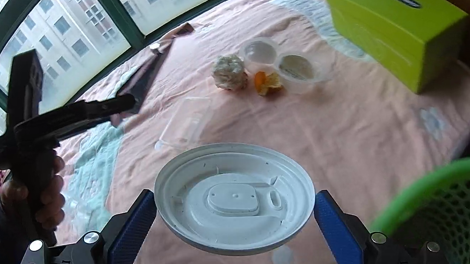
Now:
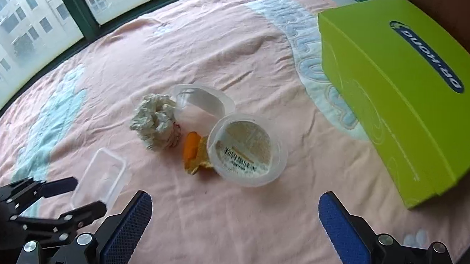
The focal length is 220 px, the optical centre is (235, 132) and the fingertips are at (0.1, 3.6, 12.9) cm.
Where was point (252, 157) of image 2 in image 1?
[302, 75]
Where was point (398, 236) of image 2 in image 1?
[415, 110]
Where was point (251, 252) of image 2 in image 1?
[317, 133]
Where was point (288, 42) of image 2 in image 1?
[308, 19]
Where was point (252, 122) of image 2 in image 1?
[298, 55]
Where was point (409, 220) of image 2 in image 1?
[419, 101]
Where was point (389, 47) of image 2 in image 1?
out of view
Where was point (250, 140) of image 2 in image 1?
[299, 66]
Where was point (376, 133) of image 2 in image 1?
[378, 52]
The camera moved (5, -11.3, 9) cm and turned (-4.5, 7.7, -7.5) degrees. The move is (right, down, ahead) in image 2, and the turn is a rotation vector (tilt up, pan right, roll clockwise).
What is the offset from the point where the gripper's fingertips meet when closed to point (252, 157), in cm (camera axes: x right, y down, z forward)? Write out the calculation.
Match in image 1: (302, 75)
Lens distortion: small
Without the rotation = (302, 75) rotated by (4.5, -7.7, 7.5) degrees = (280, 66)
Disparity in y = 66 - 157 = -91 px
Pixels from centre = 66 - 132 = -66 px
Depth = (focal length · move down - pixels from centre · move ahead) / disparity = (220 · (-11.3) - (-66) · 9) / (-91) = (-2486 - (-594)) / (-91) = -1892 / (-91) = 20.8 cm
Right of the camera = (x - centre x) · depth / focal length = (252 - 235) · 20.8 / 220 = 1.6 cm
Down from the camera = (y - centre y) · depth / focal length = (157 - 132) · 20.8 / 220 = 2.4 cm
Offset = (right, down, depth) - fingertips = (1.6, 2.4, 20.8) - (0.1, 3.6, 12.9) = (1.5, -1.2, 7.9) cm
Would the fingertips close on that exact spot? no
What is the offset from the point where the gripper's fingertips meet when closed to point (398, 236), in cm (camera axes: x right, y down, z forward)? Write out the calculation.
Match in image 1: (415, 110)
Lens distortion: too large to triangulate
Depth by eye ≈ 14.3 cm
Right of the camera ≈ 15.0 cm
Down from the camera ≈ 9.6 cm
Offset = (right, down, depth) - fingertips = (15.0, 9.6, 14.3) - (0.1, 3.6, 12.9) = (14.9, 6.0, 1.4) cm
Would the fingertips close on that exact spot? no
